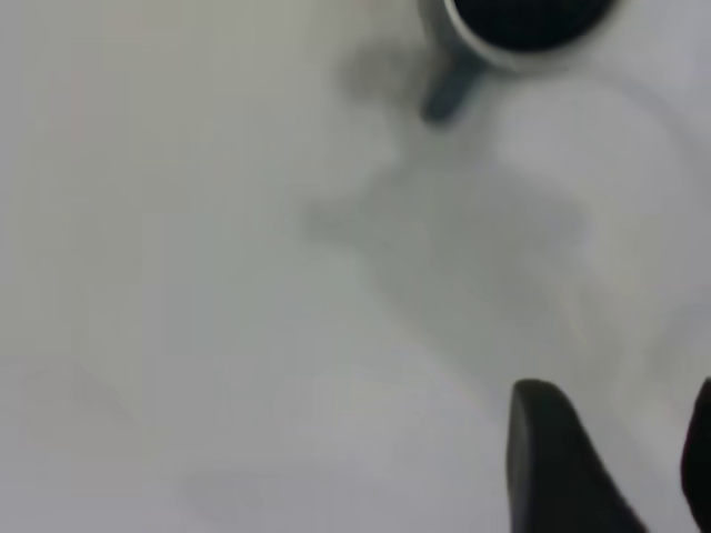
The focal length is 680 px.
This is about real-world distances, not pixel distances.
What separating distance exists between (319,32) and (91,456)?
342mm

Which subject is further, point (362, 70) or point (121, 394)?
point (121, 394)

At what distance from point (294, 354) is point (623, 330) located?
0.21m

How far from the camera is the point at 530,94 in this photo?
0.40 meters

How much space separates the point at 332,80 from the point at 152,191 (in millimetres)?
137

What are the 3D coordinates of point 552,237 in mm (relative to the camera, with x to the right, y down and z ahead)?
(117, -23, 420)

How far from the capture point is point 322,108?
0.41m

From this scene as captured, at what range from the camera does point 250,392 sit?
476 mm

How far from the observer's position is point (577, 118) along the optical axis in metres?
0.40

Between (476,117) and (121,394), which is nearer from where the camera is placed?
(476,117)

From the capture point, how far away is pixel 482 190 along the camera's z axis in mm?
417

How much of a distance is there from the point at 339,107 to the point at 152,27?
121 mm

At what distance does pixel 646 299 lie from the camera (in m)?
0.42

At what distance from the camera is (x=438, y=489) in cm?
48.1

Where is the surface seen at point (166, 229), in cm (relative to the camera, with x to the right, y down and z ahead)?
(-12.9, -3.0, 44.7)

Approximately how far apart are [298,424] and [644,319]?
0.788 feet

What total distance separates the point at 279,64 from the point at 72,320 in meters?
0.23

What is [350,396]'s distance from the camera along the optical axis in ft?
1.53

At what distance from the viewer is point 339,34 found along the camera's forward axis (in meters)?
0.40

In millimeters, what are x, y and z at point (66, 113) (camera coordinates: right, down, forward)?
(-186, -101, 430)
